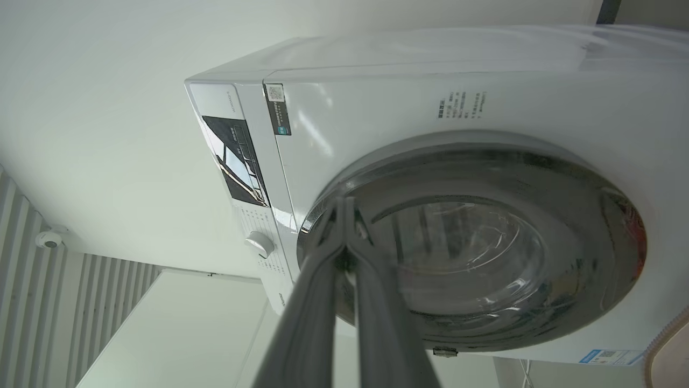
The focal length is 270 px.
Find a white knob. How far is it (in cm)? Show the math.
Position in the image: (259, 243)
Endpoints: (249, 234), (271, 253)
Size in the image = sqrt((271 - 249)^2 + (253 - 234)^2) = 29 px
Physical size: about 5.5 cm
Distance = focal length * physical size / size in the image = 270 * 5.5 / 29 = 51.2 cm
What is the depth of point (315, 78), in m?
0.31
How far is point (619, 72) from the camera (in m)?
0.25
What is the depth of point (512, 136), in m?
0.29
